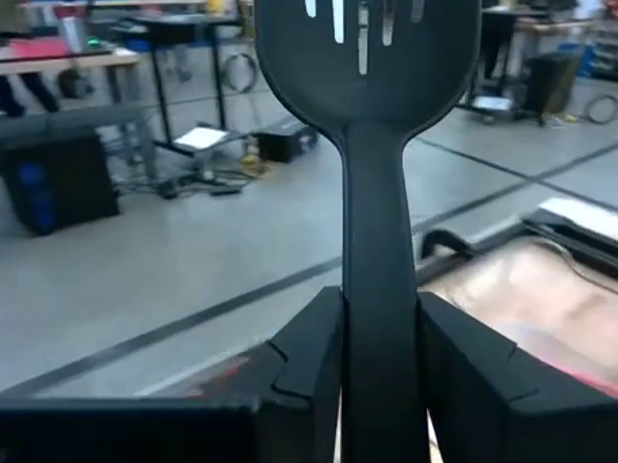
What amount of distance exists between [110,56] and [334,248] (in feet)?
5.341

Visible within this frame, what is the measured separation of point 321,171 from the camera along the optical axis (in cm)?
313.2

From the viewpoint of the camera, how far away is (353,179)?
4.63 inches

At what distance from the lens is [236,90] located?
11.111 feet

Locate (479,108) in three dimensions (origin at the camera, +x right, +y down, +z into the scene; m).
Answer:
(1.570, -1.132, 3.938)

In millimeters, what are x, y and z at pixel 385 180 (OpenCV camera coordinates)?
(21, -14, 116)

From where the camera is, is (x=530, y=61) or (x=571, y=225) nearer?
(x=571, y=225)

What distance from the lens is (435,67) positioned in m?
0.132

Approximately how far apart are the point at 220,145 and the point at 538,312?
2905mm

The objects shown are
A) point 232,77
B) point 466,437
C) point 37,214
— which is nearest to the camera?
point 466,437

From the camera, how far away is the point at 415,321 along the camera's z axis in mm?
95

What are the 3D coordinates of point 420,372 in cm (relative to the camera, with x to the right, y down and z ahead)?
(2.3, 3.0, 9.0)

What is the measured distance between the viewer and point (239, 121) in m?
3.628

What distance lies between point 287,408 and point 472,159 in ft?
11.623

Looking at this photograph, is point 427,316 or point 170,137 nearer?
point 427,316

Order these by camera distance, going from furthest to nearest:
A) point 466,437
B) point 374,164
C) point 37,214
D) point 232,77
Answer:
1. point 232,77
2. point 37,214
3. point 374,164
4. point 466,437

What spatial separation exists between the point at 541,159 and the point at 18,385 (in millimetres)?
3444

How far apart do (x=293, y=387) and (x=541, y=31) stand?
14.075 ft

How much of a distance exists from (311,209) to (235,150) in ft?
3.474

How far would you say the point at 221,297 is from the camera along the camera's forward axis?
1.952 metres

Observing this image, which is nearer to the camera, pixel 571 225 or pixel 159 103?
pixel 571 225

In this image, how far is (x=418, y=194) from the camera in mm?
2786

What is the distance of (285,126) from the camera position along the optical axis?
3.320m
